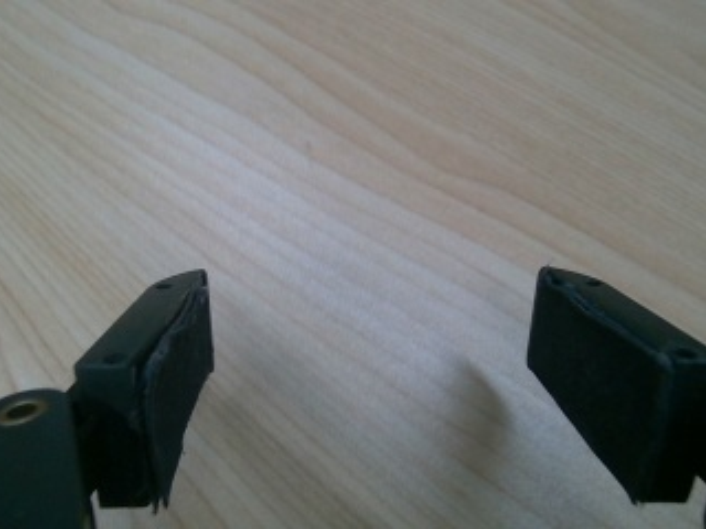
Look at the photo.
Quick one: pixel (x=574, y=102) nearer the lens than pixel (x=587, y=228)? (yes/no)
no
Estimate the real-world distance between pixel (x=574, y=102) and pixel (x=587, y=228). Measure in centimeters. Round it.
Roughly 5 cm in a straight line.
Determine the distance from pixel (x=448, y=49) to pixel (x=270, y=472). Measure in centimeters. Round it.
That's roughly 16 cm.
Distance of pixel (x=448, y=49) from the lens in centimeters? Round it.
Estimated at 18 cm.
